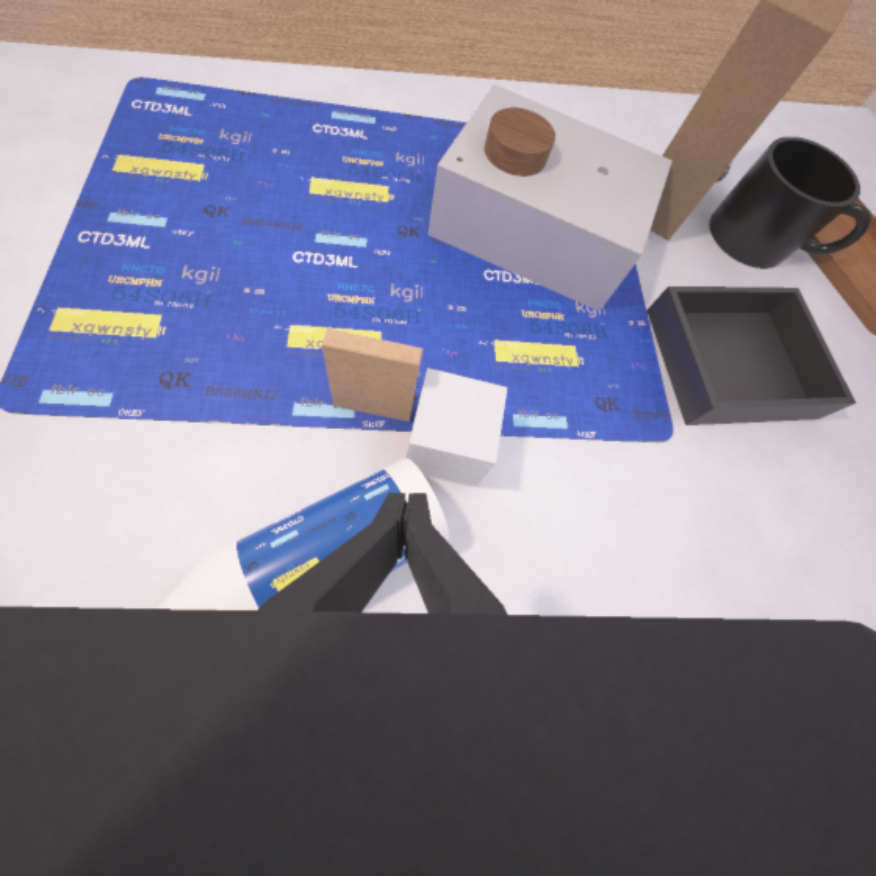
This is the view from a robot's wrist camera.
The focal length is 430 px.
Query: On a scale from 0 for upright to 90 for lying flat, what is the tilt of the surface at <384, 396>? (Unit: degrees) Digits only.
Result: 0
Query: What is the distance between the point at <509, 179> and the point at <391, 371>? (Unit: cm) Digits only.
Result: 18.6
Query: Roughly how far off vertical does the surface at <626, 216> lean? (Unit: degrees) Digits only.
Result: 90
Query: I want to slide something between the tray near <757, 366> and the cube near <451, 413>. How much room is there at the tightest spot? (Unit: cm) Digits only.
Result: 15.9
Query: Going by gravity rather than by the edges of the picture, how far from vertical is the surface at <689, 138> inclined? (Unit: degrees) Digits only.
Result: 0
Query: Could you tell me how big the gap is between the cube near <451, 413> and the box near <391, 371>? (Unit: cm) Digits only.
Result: 0.4
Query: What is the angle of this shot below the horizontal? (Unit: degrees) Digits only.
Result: 67
